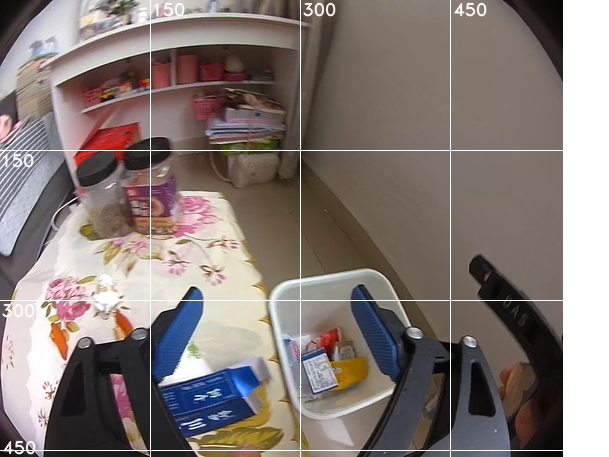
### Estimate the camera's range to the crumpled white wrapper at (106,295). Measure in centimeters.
Approximately 24.8 cm.

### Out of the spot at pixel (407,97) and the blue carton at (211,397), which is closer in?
The blue carton at (211,397).

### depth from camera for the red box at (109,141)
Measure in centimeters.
Approximately 67.8 cm.

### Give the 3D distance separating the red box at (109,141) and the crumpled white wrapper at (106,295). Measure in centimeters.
Approximately 81.3 cm.

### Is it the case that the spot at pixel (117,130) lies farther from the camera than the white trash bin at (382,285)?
Yep.

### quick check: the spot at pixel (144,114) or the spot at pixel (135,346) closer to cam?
The spot at pixel (135,346).

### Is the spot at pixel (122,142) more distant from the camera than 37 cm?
Yep.

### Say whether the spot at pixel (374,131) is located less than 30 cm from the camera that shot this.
Nope.

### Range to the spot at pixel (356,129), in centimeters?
Approximately 66.4 cm.

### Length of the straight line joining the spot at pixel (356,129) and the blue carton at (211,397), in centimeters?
Approximately 80.8 cm.

